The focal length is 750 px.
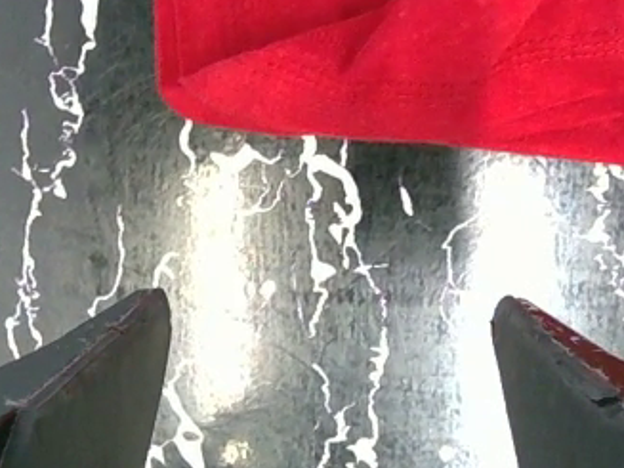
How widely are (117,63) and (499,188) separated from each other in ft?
0.462

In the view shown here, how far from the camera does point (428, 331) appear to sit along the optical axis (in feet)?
0.879

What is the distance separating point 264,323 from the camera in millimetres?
275

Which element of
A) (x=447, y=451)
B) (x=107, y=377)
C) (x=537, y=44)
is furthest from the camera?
(x=447, y=451)

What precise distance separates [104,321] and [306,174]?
0.144 m

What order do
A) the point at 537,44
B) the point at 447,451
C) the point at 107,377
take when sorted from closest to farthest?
the point at 107,377 → the point at 537,44 → the point at 447,451

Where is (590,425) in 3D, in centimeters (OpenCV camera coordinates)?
(3.7, 2.5, 9.7)

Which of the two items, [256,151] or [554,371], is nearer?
[554,371]

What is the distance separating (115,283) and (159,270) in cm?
1.8

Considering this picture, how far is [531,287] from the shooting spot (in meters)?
0.261

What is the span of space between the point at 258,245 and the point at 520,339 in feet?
0.486

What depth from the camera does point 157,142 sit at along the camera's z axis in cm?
26.7

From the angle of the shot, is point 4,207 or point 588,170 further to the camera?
point 4,207

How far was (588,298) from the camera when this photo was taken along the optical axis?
0.259 meters

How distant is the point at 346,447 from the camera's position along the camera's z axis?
0.916 feet

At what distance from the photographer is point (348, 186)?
0.860 feet

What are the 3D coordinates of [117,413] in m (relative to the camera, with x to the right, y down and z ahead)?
(-0.030, 0.028, 0.118)

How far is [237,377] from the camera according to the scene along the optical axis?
279 mm

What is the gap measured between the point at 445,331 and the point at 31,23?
0.184 meters

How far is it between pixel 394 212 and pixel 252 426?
0.097 m

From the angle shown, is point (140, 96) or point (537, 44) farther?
point (140, 96)

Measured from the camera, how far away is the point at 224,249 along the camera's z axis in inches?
10.68

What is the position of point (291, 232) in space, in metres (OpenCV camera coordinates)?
(-0.007, -0.001, 0.267)
